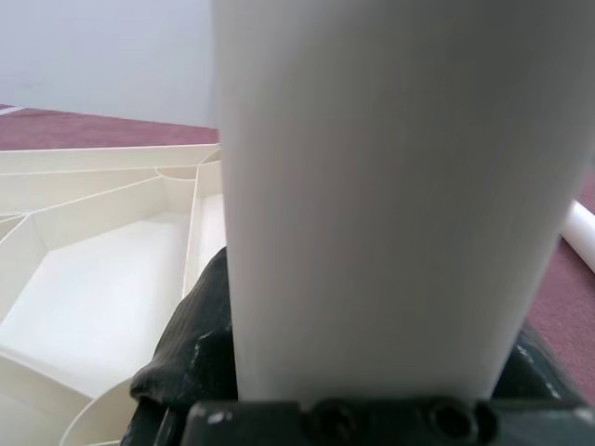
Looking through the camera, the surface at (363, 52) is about 2 inches away.
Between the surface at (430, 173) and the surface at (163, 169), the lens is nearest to the surface at (430, 173).
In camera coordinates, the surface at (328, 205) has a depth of 2 inches.
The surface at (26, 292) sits 8 inches from the camera.
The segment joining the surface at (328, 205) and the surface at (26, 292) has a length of 8 inches.
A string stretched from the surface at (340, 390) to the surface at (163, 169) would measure 10 inches.
